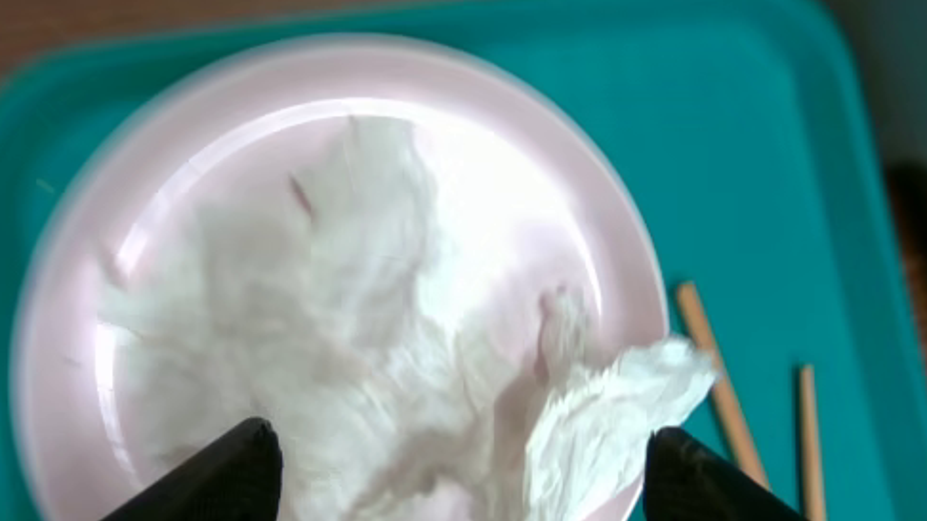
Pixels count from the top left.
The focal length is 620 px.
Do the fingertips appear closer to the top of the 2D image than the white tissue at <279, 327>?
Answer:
nope
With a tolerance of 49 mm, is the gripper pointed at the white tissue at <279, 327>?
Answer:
nope
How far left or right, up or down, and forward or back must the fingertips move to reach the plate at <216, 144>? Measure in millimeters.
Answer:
left by 72, up by 16 and forward by 103
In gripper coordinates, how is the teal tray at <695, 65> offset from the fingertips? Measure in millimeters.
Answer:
right by 88, up by 26 and forward by 170
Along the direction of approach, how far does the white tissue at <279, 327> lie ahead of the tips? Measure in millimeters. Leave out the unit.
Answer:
87
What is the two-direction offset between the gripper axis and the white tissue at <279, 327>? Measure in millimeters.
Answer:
left by 57 and down by 37
